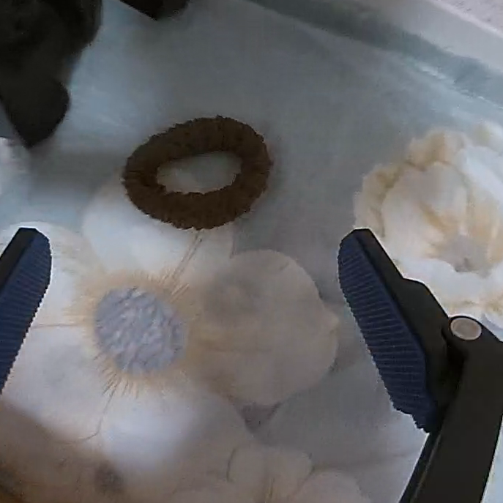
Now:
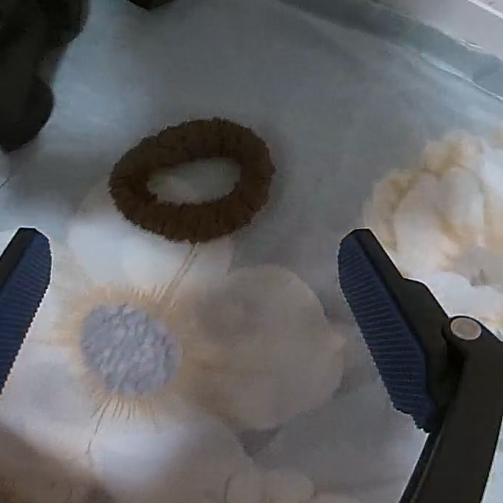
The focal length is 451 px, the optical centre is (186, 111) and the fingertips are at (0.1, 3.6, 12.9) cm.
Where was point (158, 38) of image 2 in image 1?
[166, 44]
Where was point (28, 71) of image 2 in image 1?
[46, 74]
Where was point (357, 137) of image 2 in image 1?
[348, 134]
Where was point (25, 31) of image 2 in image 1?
[44, 37]
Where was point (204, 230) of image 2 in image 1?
[208, 218]
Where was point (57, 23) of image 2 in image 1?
[73, 30]
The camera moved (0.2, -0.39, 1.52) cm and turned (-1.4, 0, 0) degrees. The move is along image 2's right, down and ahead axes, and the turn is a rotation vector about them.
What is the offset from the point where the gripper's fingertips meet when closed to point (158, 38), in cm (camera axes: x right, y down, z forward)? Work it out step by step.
Match in image 1: (166, 44)
Lens distortion: small
With the camera's turn undone = (166, 44) rotated by (1.4, 0, 0) degrees = (166, 33)
Shift in x = 166 - 158 = 8 px, too small to triangulate
Estimated depth: about 15.2 cm
Right of the camera = (x - centre x) * depth / focal length = (158 - 186) * 15.2 / 451 = -0.9 cm
Down from the camera = (y - centre y) * depth / focal length = (38 - 111) * 15.2 / 451 = -2.5 cm
From the fingertips = (right, down, depth) - fingertips = (-0.9, -2.5, 15.2) - (0.1, 3.6, 12.9) = (-1.0, -6.1, 2.3) cm
Between the fingers? no
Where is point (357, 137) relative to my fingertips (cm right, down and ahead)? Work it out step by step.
Match in image 1: (348, 134)
Lens distortion: small
With the camera's turn undone = (348, 134) rotated by (1.4, 0, 0) degrees = (348, 123)
Shift in y = 123 - 137 = -14 px
Pixels from centre = 123 - 111 = 12 px
Depth = (focal length * move down - pixels from centre * move ahead) / shift = (451 * (-0.39) - 12 * 1.52) / (-14) = (-175.89 - 18.24) / (-14) = -194.13 / (-14) = 13.9 cm
Right of the camera: about 5.6 cm
Down from the camera: about 0.9 cm
From the fingertips = (right, down, depth) - fingertips = (5.6, 0.9, 13.9) - (0.1, 3.6, 12.9) = (5.5, -2.7, 1.0) cm
Between the fingers? no
